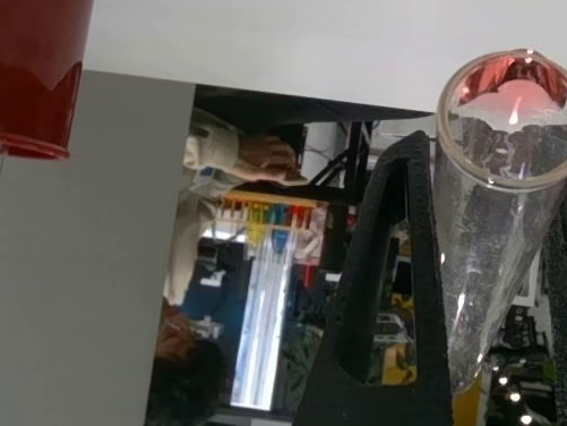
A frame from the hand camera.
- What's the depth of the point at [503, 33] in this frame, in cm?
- 32.7 cm
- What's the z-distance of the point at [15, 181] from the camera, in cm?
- 69.0 cm
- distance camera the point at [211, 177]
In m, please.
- 1.697 m
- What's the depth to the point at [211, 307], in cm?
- 383.7 cm
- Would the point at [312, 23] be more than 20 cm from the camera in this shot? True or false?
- true
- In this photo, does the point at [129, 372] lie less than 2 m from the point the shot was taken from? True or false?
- true
